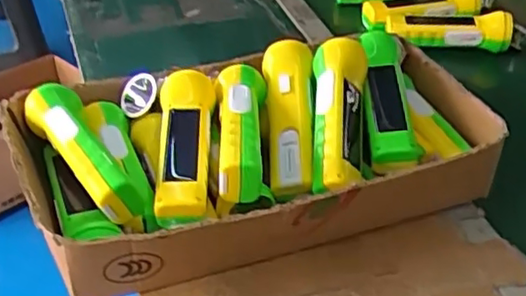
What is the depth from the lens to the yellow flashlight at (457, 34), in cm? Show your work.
Opposite edges: (385, 30), (513, 30)
Actual size parallel to the image plane ≈ 17.6 cm
Size in pixels = 513 - 385 = 128 px
Focal length ≈ 640 px
Distance from the camera = focal length * actual size / size in pixels = 640 * 17.6 / 128 = 88.0 cm
